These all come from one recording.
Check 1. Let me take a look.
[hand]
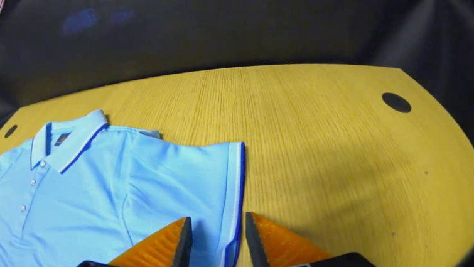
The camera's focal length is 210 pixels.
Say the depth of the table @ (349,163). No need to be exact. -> From the lens, the table @ (349,163) is about 0.19 meters away.
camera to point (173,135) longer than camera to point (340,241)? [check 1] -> yes
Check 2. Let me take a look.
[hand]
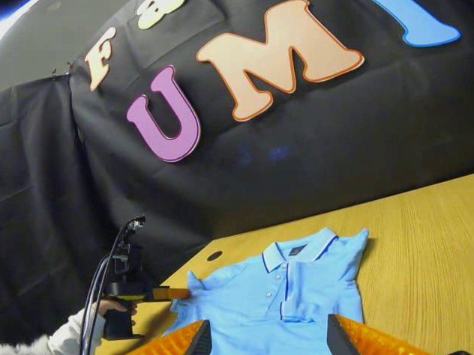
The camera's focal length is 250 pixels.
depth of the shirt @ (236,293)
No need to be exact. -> Along the camera's viewing axis, the shirt @ (236,293) is 0.39 meters out.
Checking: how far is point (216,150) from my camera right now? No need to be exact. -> Along the camera's viewing axis, point (216,150) is 0.68 meters out.
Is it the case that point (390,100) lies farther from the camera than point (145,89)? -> no
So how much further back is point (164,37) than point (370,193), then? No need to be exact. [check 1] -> The range offset of point (164,37) beyond point (370,193) is 0.14 meters.
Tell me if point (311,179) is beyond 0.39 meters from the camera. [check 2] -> yes
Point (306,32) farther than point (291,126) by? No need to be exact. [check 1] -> The range offset of point (306,32) beyond point (291,126) is 0.08 meters.
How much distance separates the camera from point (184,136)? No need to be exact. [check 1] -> Point (184,136) lies at roughly 0.23 meters from the camera.
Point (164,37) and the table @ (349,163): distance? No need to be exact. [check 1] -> Straight-line distance, point (164,37) to the table @ (349,163): 0.36 meters.
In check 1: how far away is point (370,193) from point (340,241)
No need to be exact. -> The distance of point (340,241) from point (370,193) is about 0.07 meters.
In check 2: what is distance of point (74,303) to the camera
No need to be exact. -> The z-distance from the camera to point (74,303) is 0.65 meters.
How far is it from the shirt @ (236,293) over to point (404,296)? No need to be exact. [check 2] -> From the shirt @ (236,293) to point (404,296) it is 0.29 meters.
